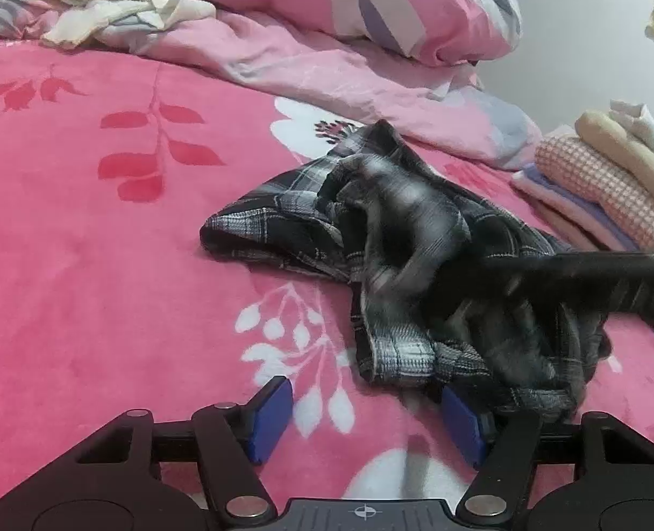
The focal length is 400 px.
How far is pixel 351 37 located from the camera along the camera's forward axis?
663mm

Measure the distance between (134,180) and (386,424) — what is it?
0.213 m

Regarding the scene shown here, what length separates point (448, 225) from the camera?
16.2 cm

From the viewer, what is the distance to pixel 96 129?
280mm

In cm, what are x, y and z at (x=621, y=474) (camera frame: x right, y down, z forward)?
(5.5, 3.9, 5.3)

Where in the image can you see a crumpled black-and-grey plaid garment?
(398, 243)

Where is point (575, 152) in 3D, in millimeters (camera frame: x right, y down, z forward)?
(393, -190, 540)

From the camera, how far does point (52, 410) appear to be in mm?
110

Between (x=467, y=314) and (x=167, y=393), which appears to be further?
(x=467, y=314)

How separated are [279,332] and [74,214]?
135mm

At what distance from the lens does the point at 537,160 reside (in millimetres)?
612

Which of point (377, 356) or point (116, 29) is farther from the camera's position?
point (116, 29)

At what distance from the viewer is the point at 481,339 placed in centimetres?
15.5

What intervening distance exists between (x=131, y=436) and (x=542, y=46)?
2.066 metres

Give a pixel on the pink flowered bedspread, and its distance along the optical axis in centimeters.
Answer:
(97, 265), 17.1 centimeters

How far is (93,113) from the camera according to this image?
29.9 cm

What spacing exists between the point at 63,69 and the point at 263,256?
1.256ft

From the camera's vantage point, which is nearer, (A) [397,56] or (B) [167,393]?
(B) [167,393]

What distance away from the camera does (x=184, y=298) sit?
180 millimetres
